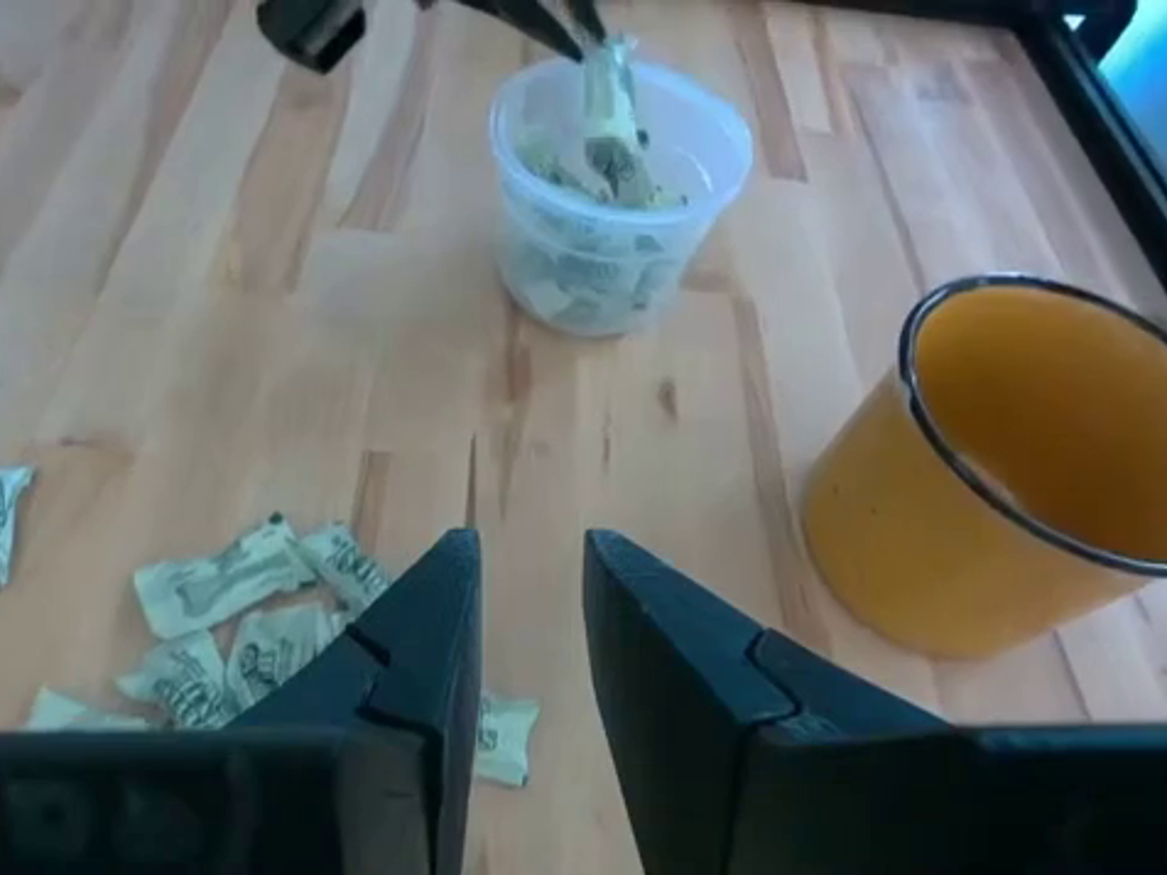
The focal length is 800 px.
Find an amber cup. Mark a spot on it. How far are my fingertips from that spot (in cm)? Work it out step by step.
Where the fingertips would meet: at (549, 574), depth ≈ 10.9 cm
Amber cup: at (1035, 474), depth ≈ 30.3 cm
Ahead = object depth − fingertip depth = 30.3 − 10.9 = 19.4 cm
Right of the fingertips ≈ 20.5 cm
Down from the fingertips ≈ -0.5 cm
Distance = √(ahead² + right² + down²) = √(19.4² + 20.5² + (-0.5)²) = 28.2 cm
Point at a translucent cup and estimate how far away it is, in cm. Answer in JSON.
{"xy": [594, 258], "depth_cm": 31.3}
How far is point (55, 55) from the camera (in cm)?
45.8
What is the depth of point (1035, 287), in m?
0.27
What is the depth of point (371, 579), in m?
0.28
